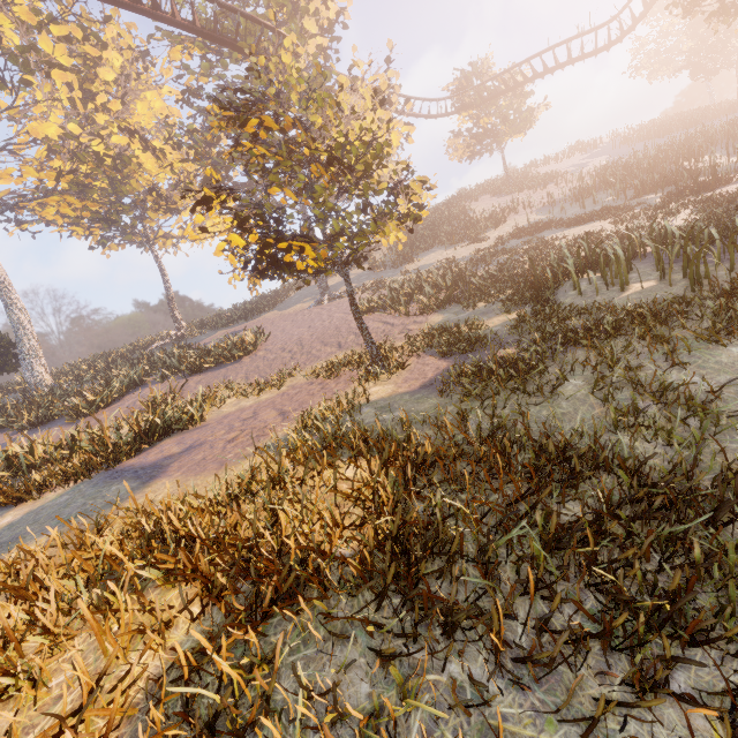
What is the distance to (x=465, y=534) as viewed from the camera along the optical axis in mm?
3285

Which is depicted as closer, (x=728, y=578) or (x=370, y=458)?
(x=728, y=578)

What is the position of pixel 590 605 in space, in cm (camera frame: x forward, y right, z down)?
(261, 157, 168)

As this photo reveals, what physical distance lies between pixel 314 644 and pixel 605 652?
6.07ft

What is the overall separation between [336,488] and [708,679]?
3058mm

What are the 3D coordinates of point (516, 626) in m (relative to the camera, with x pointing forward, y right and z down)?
(2.54, 1.01, 1.77)

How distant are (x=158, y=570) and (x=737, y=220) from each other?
12.2m

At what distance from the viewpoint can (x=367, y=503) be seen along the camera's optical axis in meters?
3.83

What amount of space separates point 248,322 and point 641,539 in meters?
29.5

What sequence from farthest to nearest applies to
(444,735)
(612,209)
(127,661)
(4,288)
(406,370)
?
(4,288)
(612,209)
(406,370)
(127,661)
(444,735)

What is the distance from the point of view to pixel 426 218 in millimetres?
40562

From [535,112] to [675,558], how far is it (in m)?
44.2

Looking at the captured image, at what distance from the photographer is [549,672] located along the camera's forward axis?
2.23 meters

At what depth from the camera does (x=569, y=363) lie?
233 inches

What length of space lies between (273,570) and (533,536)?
211cm

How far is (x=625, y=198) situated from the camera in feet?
68.6

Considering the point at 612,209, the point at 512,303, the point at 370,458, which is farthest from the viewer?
the point at 612,209

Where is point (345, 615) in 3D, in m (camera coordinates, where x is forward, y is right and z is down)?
(2.52, -0.16, 1.68)

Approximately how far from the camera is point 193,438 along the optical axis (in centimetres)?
859

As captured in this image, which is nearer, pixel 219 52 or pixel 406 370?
pixel 406 370

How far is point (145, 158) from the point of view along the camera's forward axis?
27.8 metres

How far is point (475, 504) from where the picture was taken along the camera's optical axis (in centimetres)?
347

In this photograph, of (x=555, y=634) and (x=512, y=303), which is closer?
(x=555, y=634)
